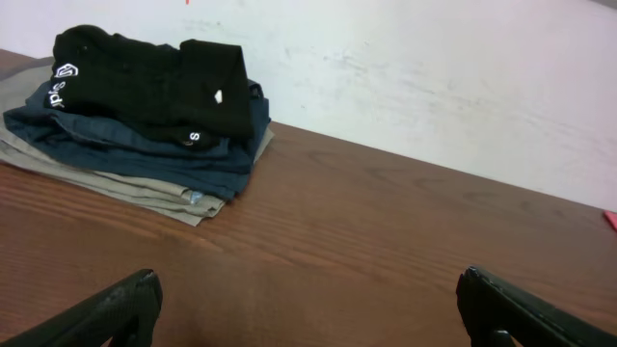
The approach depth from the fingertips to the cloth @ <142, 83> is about 30.1 cm.
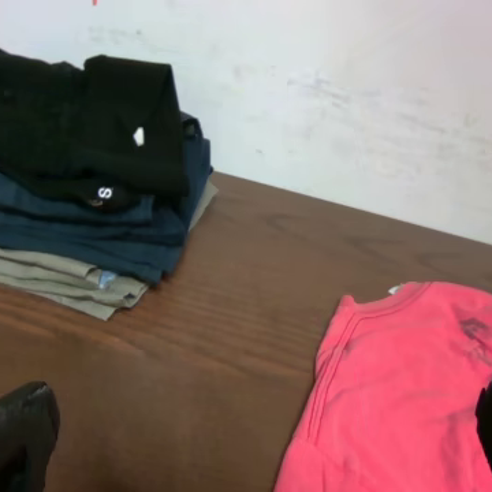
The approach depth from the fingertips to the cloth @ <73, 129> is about 30.2 cm.
